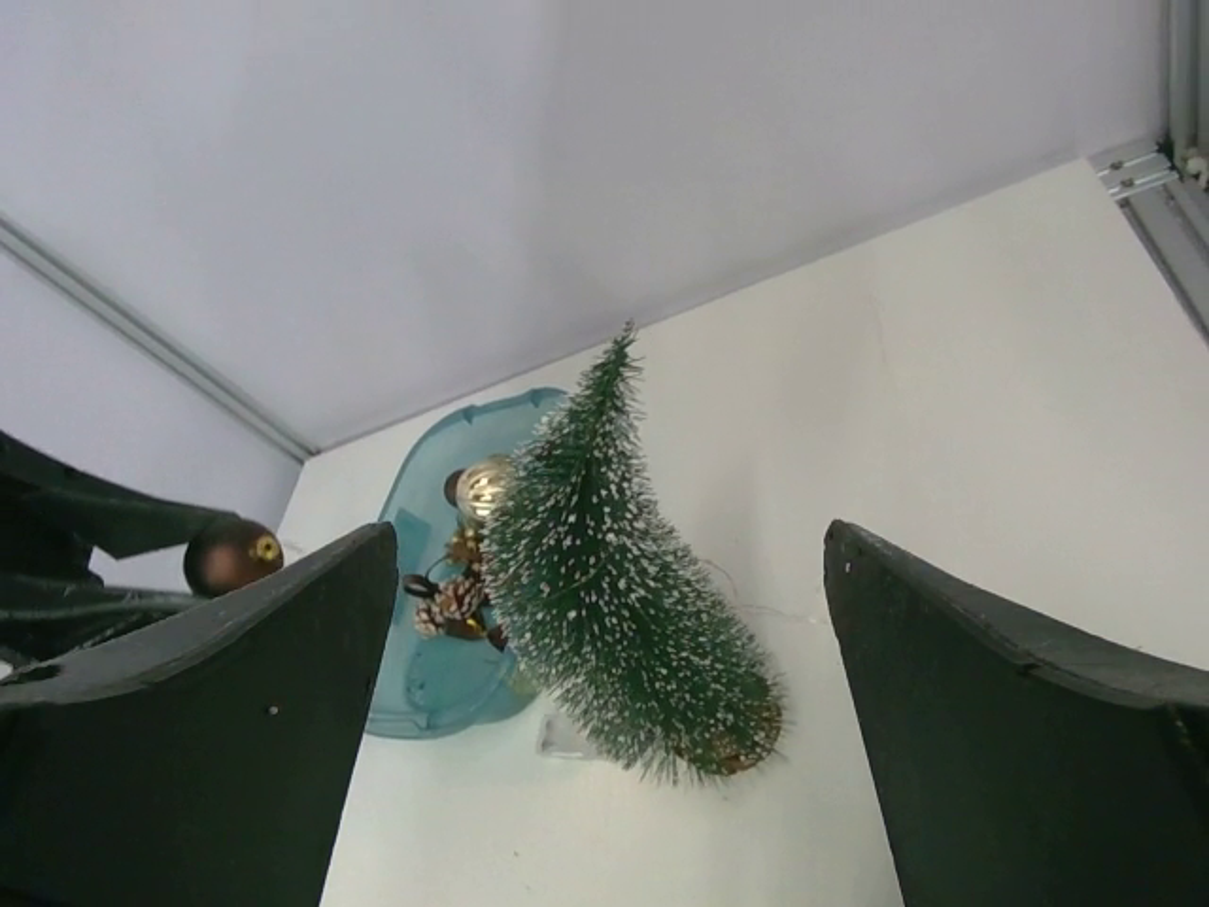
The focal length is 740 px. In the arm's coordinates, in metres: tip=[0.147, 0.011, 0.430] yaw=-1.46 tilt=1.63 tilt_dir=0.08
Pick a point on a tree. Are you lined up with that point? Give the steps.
Tree: pixel (614, 615)
Where the gripper would land if lowered straight down: below the picture
Gap right in the picture ~ -0.078 m
Gap up in the picture ~ 0.074 m
Picture right, in the arm's axes = (cos(yaw), sin(yaw)) = (cos(-1.46), sin(-1.46)) = (0.111, -0.994)
Picture up, in the arm's axes = (-sin(yaw), cos(yaw)) = (0.994, 0.111)
Move = gap right * picture right + gap up * picture up = -0.078 * (0.111, -0.994) + 0.074 * (0.994, 0.111) = (0.065, 0.086) m
New position = tip + move = (0.147, 0.011) + (0.065, 0.086) = (0.212, 0.097) m
Length of the move = sqrt(0.065**2 + 0.086**2) = 0.108 m
Lined up (within 0.02 m)? 0.108 >= 0.02, so no
